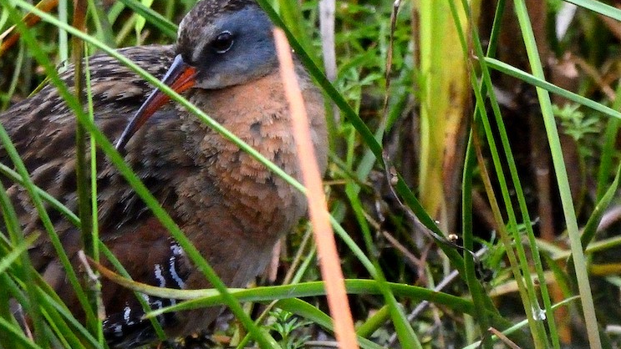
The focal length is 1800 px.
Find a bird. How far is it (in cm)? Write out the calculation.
Location: (165, 164)
Opposite edges: (54, 290), (274, 47)
Span in the image = sqrt((274 - 54)^2 + (290 - 47)^2) = 328 px
True span: about 10.8 cm
Distance = focal length * true span / span in the image = 1800 * 10.8 / 328 = 59.3 cm
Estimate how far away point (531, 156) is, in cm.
68.2
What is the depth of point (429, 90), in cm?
64.4
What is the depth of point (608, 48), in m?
0.709
